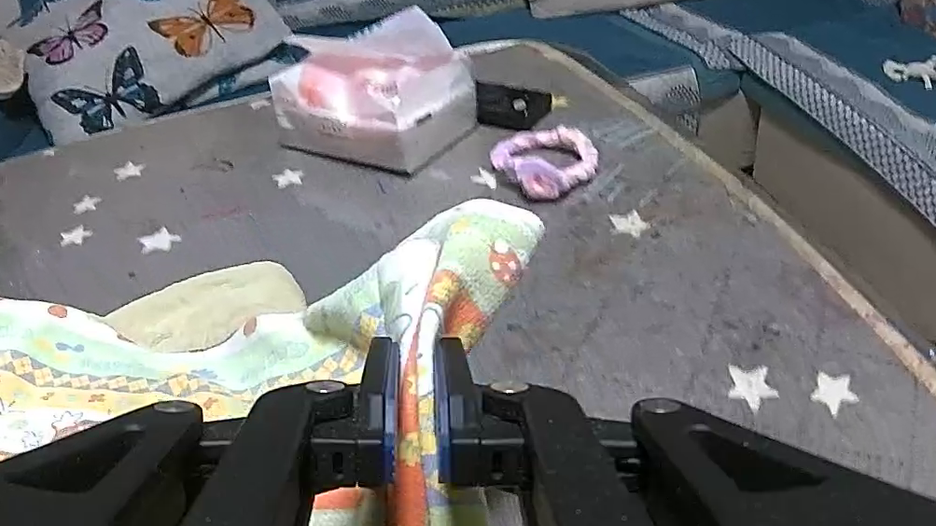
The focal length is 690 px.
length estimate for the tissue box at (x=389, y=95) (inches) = 5.6
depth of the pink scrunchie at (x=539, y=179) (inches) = 15.4
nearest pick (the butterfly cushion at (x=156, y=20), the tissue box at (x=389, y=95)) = tissue box
